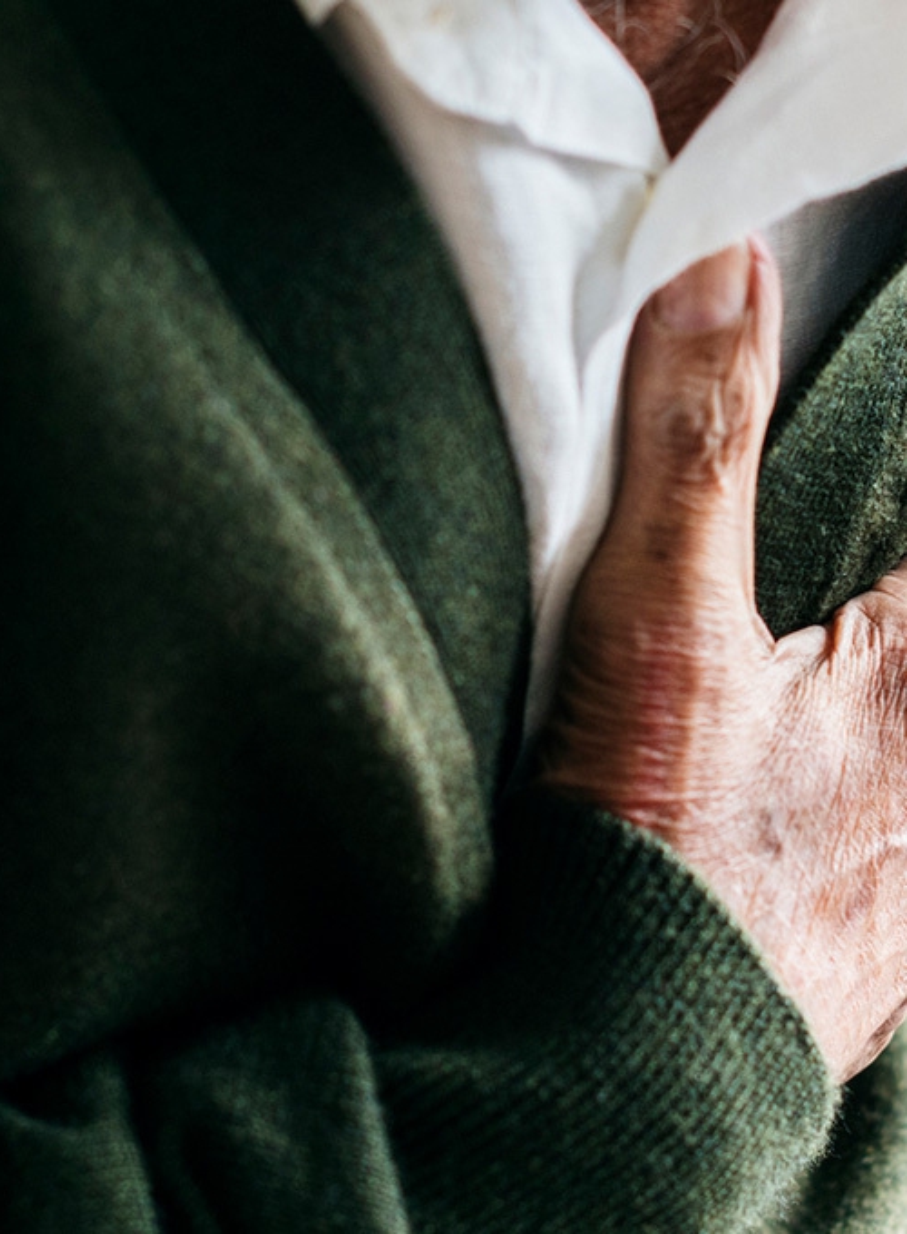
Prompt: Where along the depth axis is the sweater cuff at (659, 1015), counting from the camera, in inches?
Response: Roughly 11.2 in.

